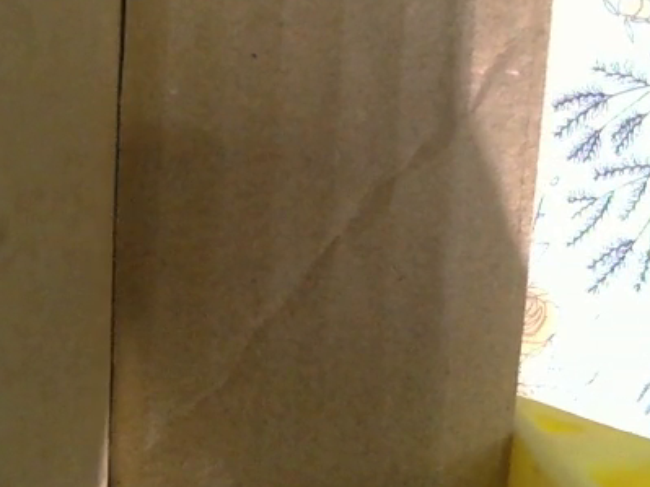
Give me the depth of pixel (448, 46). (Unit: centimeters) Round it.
8 centimeters
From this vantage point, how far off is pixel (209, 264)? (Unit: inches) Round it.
3 inches
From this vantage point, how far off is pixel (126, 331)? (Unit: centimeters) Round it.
8 centimeters
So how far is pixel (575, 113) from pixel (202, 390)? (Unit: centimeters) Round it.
20 centimeters
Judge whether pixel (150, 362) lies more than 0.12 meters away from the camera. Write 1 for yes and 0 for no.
0
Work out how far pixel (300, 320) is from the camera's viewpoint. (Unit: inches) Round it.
3 inches
